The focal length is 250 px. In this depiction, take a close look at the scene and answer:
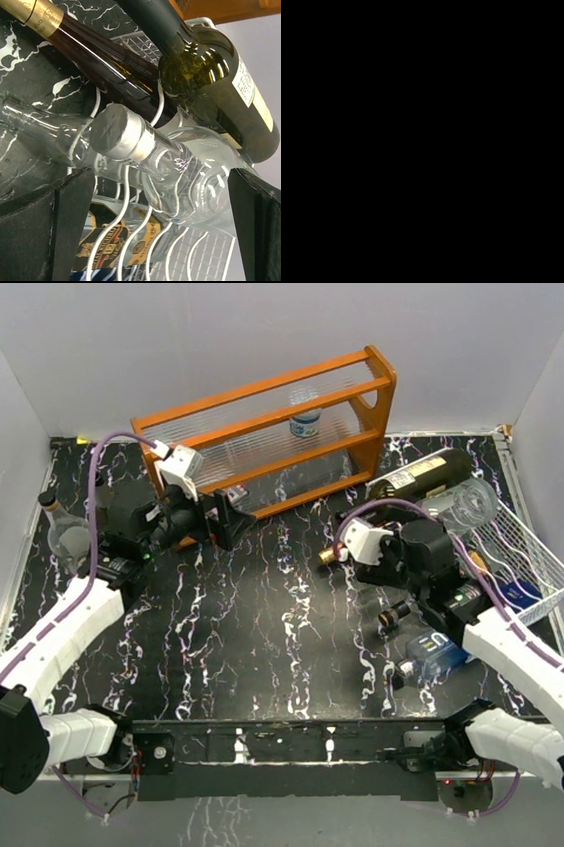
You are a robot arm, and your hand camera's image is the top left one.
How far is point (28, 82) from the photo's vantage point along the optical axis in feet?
0.892

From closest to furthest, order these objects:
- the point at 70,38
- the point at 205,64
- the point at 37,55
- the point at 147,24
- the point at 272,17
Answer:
the point at 147,24 < the point at 205,64 < the point at 70,38 < the point at 37,55 < the point at 272,17

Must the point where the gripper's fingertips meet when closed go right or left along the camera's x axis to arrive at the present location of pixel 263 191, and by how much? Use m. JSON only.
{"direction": "right", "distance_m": 0.037}

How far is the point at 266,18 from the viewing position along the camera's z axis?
472 millimetres

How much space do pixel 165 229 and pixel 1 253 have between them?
0.271 meters

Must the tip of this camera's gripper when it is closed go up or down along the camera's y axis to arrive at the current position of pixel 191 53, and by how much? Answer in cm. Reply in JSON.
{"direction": "up", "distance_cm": 8.8}

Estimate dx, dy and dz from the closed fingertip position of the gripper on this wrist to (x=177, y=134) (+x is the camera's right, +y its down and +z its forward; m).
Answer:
(0.020, -0.024, 0.069)

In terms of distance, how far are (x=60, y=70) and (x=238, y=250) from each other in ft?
1.380

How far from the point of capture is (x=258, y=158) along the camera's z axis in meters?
0.317

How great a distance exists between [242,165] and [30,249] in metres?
0.186

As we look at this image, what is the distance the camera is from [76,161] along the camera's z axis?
25.9cm

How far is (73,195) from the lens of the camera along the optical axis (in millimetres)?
122

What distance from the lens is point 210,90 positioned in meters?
0.213

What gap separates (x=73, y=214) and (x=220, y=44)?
0.173m

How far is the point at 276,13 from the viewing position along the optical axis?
0.293 m

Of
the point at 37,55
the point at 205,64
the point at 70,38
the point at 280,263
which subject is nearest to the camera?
the point at 280,263

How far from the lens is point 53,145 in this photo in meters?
0.246

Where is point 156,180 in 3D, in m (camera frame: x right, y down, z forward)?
(0.013, 0.031, 0.194)

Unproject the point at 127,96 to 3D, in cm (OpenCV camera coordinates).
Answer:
(-1.4, -5.0, 29.6)

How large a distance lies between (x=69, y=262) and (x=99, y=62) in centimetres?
20.0

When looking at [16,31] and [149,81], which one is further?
[149,81]

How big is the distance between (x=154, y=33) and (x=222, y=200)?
145 millimetres

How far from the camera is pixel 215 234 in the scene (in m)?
0.332

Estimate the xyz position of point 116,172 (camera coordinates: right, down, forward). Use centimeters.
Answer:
(-2.5, 3.5, 27.5)

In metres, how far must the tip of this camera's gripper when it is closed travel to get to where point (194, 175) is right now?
0.060

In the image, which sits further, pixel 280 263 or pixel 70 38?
pixel 70 38
